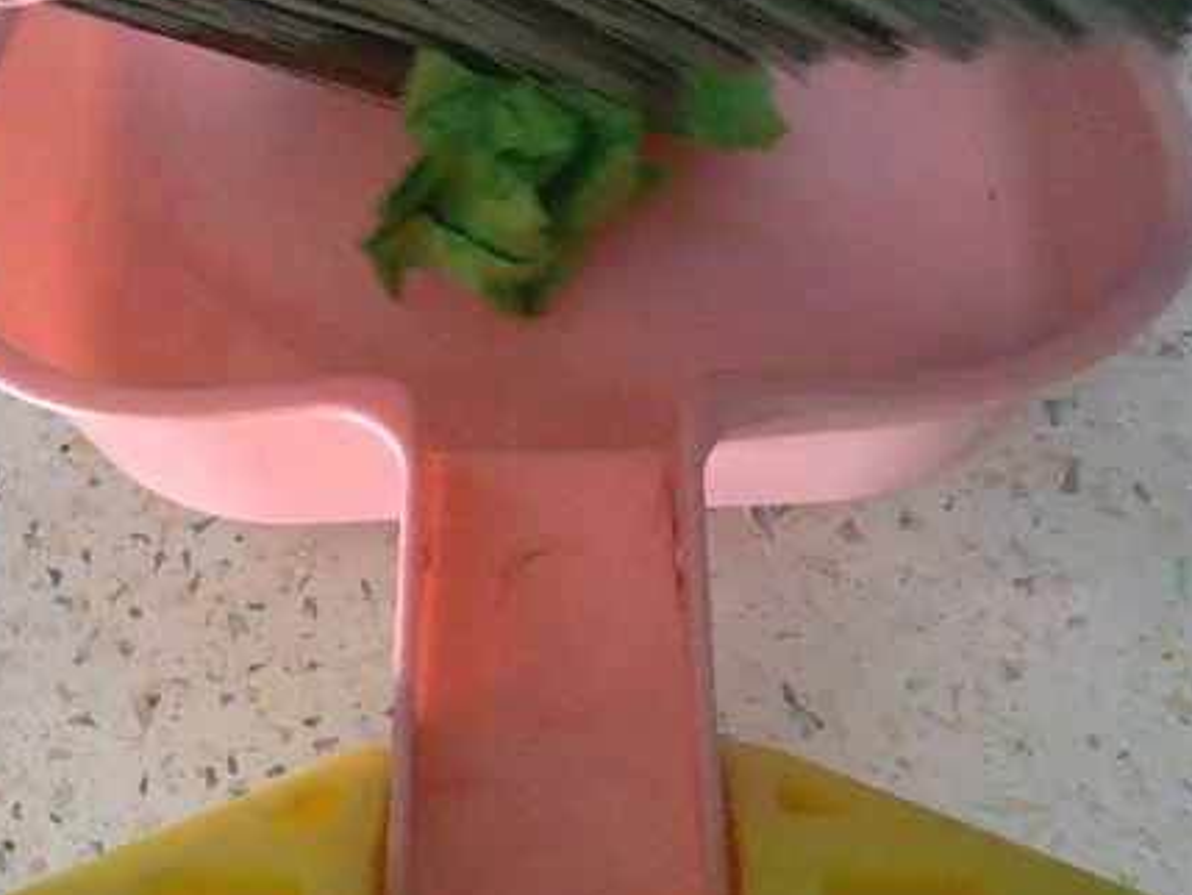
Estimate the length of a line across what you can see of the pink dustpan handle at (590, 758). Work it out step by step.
Real span: about 2.4 cm
Opposite edges: (398, 758), (715, 758)
Apparent span = 715 - 398 = 317 px
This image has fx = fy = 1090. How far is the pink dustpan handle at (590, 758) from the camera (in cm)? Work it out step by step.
Distance = focal length * real span / apparent span = 1090 * 2.4 / 317 = 8.3 cm
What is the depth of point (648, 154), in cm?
15.4
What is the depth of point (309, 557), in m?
0.143
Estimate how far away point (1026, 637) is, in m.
0.127
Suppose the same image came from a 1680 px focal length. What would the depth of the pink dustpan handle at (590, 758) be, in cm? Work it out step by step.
Distance = focal length * real span / apparent span = 1680 * 2.4 / 317 = 12.7 cm
